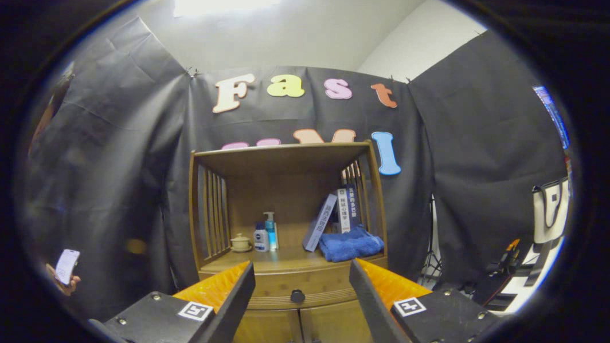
Of the surface at (150, 199) and the surface at (250, 81), the camera is farther from the surface at (250, 81).
Between the surface at (264, 272) and the surface at (284, 255), the one that lies farther from the camera is the surface at (284, 255).
Taking depth into account, the surface at (264, 272) and the surface at (249, 73) are 1323 mm apart.
